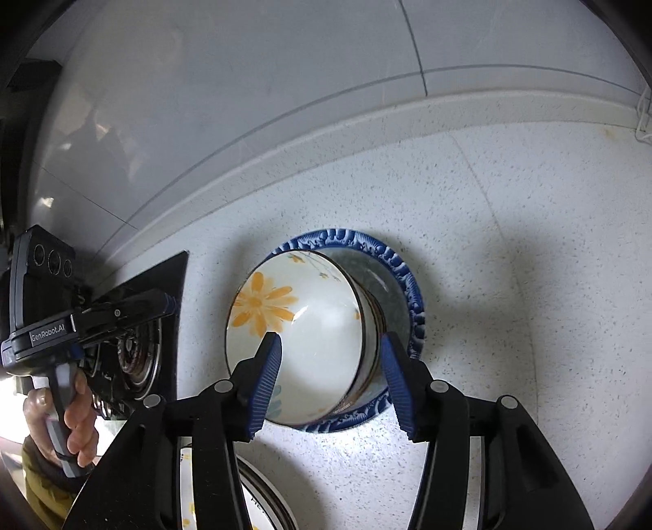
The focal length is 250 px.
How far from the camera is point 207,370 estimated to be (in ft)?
1.069

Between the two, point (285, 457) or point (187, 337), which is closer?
point (285, 457)

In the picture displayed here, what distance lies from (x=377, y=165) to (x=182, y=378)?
44.8cm

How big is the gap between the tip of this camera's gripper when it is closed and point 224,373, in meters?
0.254

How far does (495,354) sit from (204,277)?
42.6cm

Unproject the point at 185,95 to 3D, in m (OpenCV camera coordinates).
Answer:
(-0.167, -0.213, 0.204)

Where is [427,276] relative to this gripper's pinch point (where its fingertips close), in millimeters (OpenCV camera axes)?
(104, -35, 118)

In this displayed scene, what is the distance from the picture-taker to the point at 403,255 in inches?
10.44

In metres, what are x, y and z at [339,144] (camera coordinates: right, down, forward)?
(0.018, -0.179, 0.310)

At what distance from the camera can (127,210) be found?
0.376 m

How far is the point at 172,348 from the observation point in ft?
1.177

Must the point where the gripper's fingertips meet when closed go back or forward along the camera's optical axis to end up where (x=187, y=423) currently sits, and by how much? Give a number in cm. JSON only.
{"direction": "back", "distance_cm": 6.4}

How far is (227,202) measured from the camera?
40.5cm

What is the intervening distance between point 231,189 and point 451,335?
37.5 centimetres

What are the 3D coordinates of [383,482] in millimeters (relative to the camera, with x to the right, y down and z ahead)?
(59, 213, 189)

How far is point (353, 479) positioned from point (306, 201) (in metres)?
0.363

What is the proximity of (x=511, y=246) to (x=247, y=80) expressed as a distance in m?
0.344

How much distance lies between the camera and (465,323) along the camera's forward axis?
0.711 ft

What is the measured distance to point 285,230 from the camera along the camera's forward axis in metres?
0.348

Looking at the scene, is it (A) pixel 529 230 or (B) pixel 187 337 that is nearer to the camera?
(A) pixel 529 230

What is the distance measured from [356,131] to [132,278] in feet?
2.123

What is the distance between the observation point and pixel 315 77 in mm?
213

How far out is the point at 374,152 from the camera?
333 millimetres

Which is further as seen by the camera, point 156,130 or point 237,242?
point 237,242

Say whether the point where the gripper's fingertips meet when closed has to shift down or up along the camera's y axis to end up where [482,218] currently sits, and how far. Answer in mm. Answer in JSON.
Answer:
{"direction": "up", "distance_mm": 101}
